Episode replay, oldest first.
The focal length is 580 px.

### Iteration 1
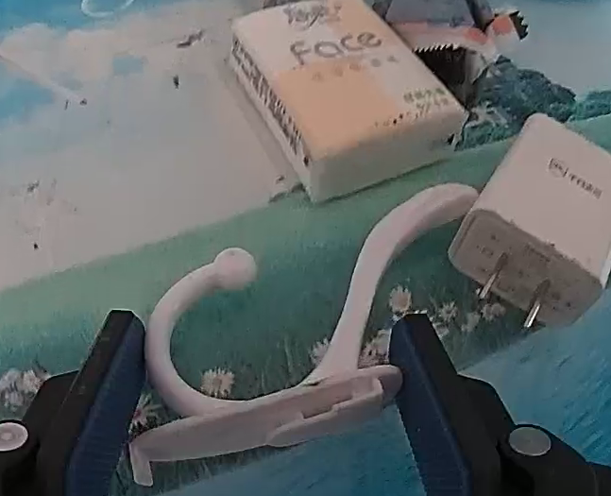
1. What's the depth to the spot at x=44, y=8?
approximately 19.9 centimetres

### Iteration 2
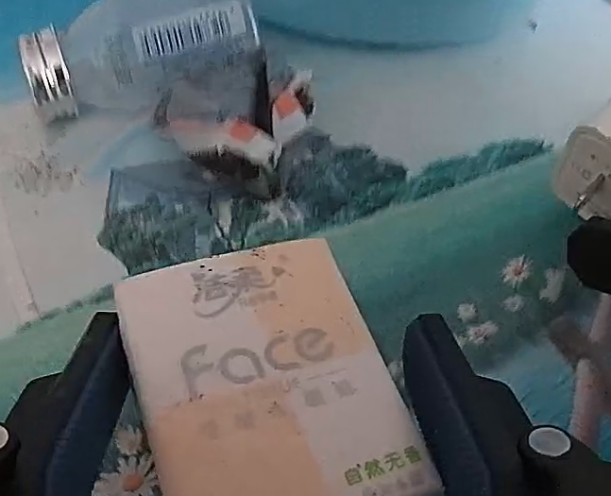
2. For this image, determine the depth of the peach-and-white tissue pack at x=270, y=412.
approximately 9.7 centimetres

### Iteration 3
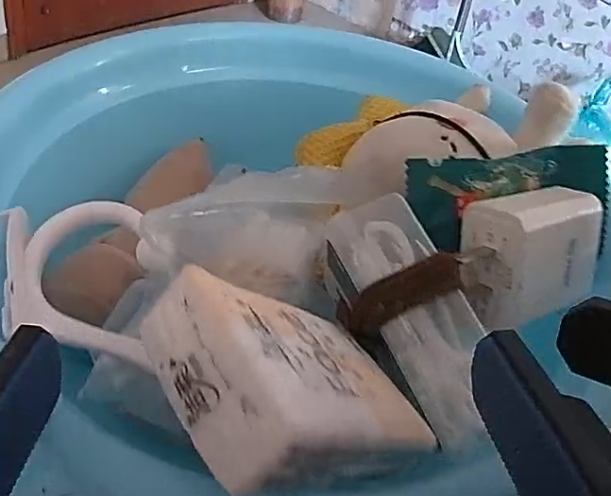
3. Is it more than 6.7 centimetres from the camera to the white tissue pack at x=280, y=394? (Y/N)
Y
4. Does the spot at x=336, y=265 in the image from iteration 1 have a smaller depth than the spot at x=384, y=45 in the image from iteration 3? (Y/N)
Y
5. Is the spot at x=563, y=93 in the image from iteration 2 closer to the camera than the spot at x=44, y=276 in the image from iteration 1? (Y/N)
N
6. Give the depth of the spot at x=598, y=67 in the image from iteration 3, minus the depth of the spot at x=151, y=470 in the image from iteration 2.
114.2 centimetres
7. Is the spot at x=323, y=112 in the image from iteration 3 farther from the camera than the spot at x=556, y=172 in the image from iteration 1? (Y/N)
Y
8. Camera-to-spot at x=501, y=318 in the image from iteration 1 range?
approximately 14.7 centimetres
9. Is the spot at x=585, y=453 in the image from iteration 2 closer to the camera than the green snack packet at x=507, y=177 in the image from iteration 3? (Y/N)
Y
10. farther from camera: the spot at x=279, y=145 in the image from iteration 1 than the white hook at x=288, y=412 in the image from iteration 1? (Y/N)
Y
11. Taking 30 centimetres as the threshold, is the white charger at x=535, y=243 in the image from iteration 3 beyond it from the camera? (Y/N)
N
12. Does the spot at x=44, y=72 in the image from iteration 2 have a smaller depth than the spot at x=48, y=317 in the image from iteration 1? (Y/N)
N
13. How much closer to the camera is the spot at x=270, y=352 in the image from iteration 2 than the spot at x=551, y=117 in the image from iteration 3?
10.8 centimetres
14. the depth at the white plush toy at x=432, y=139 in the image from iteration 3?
approximately 21.2 centimetres
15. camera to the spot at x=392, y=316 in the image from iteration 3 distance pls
approximately 15.2 centimetres
